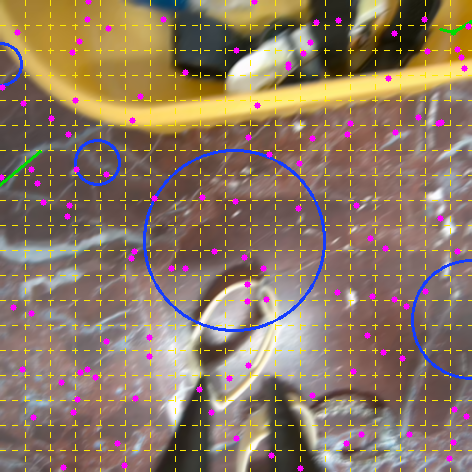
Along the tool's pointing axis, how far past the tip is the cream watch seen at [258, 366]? About 2.5 in.
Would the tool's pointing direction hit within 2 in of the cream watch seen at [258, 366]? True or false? False
